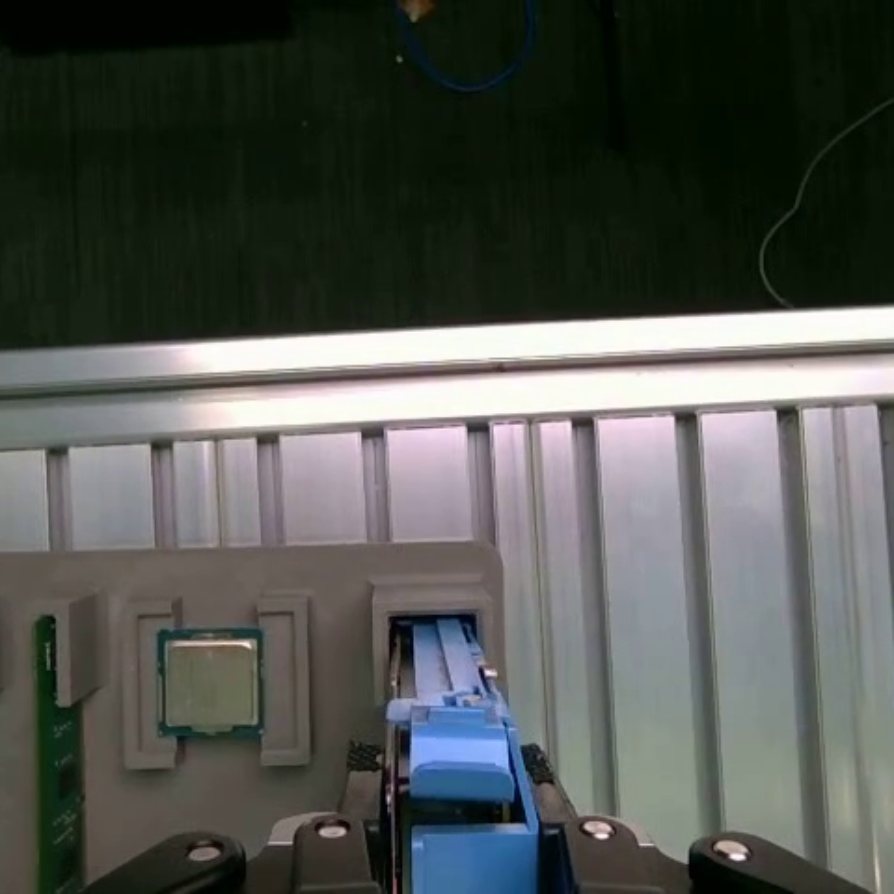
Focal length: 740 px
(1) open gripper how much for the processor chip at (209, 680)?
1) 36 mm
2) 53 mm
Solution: 1)
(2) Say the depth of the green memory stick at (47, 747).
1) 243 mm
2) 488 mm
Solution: 1)
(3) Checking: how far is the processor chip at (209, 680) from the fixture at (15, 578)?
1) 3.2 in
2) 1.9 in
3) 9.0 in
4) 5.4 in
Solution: 1)
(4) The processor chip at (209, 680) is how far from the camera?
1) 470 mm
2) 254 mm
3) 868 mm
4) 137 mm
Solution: 2)
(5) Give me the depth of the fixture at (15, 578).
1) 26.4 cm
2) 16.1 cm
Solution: 1)
